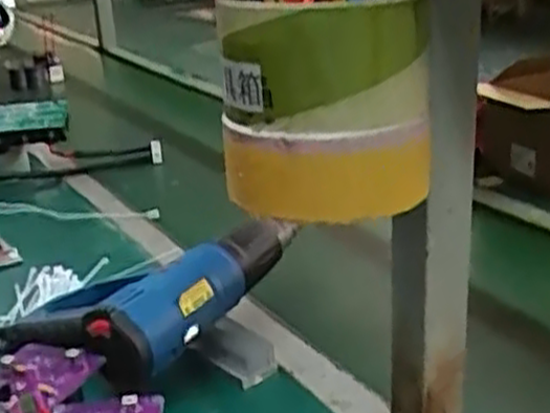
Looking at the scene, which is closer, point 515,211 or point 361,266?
point 361,266

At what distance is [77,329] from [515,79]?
0.82 metres

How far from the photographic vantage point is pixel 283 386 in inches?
30.20

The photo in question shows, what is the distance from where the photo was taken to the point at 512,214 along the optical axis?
43.19 inches

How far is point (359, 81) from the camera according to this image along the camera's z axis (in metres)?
0.45

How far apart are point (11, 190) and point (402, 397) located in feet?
2.93

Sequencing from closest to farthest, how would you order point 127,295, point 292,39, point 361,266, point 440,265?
point 292,39 → point 440,265 → point 127,295 → point 361,266

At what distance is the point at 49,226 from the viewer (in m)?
1.09

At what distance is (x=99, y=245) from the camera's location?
1.11 meters

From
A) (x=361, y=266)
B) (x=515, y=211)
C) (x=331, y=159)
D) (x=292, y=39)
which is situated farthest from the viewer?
(x=515, y=211)

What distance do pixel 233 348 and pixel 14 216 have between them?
1.429ft

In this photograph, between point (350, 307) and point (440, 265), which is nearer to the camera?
point (440, 265)

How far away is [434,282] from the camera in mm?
579

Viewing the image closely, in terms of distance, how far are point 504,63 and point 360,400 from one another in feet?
2.29

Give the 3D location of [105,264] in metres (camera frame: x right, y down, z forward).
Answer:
(-0.202, 0.070, 1.000)

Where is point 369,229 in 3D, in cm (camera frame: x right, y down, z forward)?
(10.8, 2.6, 94.9)

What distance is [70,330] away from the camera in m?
0.76

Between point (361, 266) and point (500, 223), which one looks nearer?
point (361, 266)

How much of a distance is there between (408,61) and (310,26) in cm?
7.3

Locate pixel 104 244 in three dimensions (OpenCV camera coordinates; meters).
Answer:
(-0.228, 0.051, 1.122)

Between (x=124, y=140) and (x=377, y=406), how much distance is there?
826 mm

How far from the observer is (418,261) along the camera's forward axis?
569 mm

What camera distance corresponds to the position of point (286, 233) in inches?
35.33
